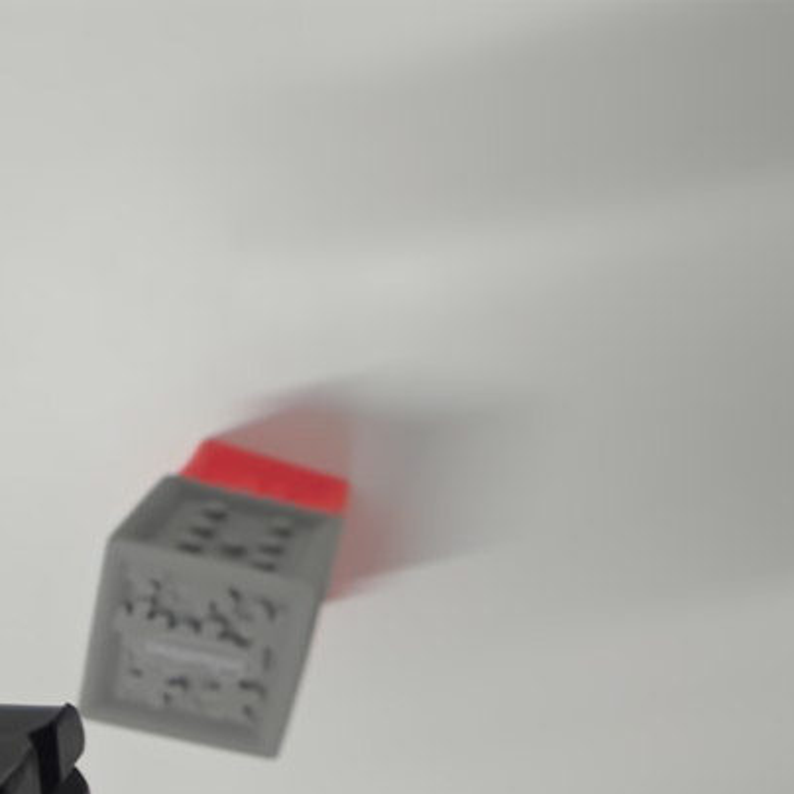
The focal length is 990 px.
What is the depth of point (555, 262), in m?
0.342
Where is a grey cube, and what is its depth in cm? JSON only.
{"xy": [215, 580], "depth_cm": 26.1}
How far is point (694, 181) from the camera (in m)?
0.335
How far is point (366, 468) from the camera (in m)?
0.364
